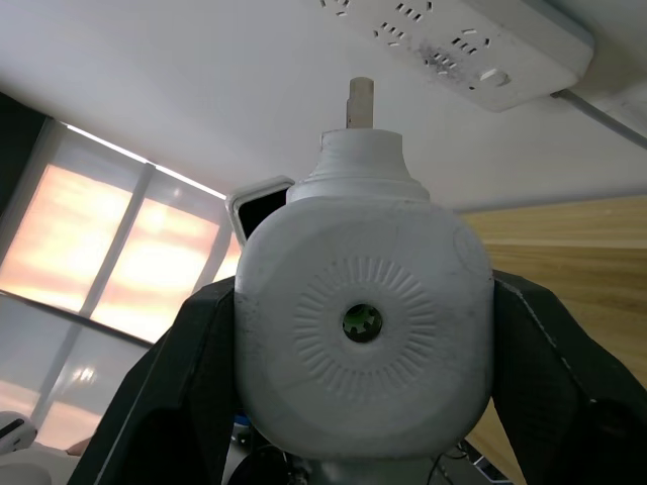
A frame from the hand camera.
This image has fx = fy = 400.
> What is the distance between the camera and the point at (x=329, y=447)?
about 8.1 centimetres
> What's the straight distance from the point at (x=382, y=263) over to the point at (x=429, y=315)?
about 1.5 centimetres
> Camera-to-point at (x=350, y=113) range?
about 11.2 centimetres
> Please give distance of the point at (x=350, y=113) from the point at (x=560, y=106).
about 26.4 centimetres
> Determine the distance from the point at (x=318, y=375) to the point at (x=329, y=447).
about 1.4 centimetres
